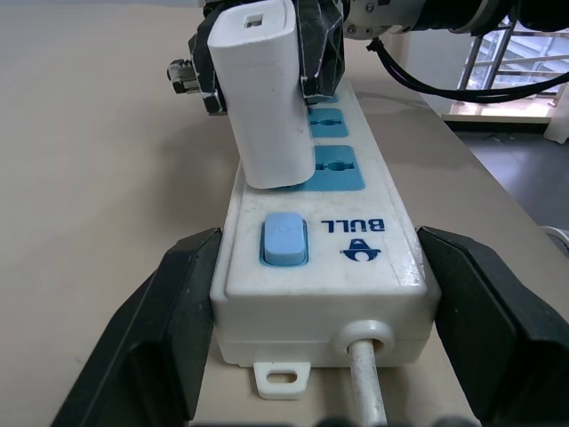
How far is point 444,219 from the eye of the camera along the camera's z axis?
16.9cm

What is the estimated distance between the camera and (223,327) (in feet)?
0.296

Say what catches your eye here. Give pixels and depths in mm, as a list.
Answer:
- white charger (264, 94): 91 mm

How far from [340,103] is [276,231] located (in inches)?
4.28

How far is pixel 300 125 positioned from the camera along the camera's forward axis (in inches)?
3.97

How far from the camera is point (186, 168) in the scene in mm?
203

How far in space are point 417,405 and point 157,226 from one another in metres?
0.124

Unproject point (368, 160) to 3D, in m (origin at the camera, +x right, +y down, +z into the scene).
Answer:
(0.031, -0.020, 0.132)

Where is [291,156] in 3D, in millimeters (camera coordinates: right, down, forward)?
(2, -18, 105)

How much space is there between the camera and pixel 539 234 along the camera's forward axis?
0.159m

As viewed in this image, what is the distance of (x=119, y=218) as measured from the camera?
16.6cm

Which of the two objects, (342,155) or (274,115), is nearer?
(274,115)

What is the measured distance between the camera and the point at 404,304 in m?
0.084

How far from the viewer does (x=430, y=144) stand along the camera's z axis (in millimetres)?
235

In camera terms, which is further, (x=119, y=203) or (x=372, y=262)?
(x=119, y=203)

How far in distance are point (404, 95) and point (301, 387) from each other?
282 millimetres

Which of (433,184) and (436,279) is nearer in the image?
(436,279)
